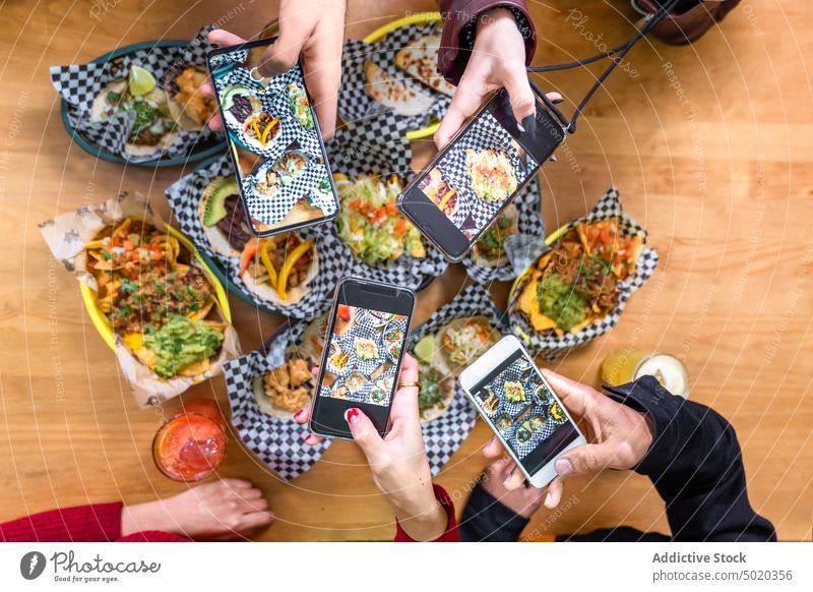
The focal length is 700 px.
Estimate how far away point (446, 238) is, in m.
0.63
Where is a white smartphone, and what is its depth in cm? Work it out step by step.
Location: (520, 408)
Edge pixels: (488, 351), (555, 475)
Span in pixels = sqrt((555 - 488)**2 + (475 - 351)**2) = 141 px
Actual span ~ 13.1 cm
Depth = focal length * actual span / span in pixels = 700 * 13.1 / 141 = 65.0 cm
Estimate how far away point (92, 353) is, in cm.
69.4
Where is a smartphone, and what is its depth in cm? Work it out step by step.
Location: (272, 141)
Edge pixels: (238, 46), (301, 227)
Span in pixels = sqrt((301 - 238)**2 + (227 - 46)**2) = 192 px
Actual span ~ 17.4 cm
Depth = focal length * actual span / span in pixels = 700 * 17.4 / 192 = 63.4 cm
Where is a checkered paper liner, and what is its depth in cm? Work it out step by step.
Location: (459, 404)
Edge pixels: (437, 473), (470, 286)
Span in pixels = sqrt((470 - 437)**2 + (473 - 286)**2) = 190 px
Actual span ~ 19.0 cm
Depth = focal length * actual span / span in pixels = 700 * 19.0 / 190 = 70.0 cm
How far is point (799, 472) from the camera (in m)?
0.78
